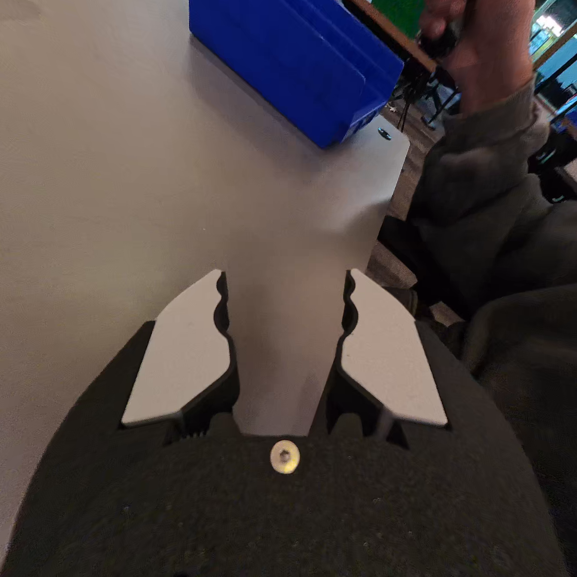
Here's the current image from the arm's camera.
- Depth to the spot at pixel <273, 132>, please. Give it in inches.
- 13.4 inches, roughly.
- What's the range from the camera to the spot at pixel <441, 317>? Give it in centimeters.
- 46.1 centimeters.
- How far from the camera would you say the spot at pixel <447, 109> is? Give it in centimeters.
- 334.5 centimeters or so.
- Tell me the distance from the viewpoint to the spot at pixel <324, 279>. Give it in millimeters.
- Around 259 millimeters.
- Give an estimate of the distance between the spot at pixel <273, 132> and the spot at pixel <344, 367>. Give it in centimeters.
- I get 36.3 centimeters.
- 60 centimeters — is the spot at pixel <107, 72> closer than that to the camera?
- Yes
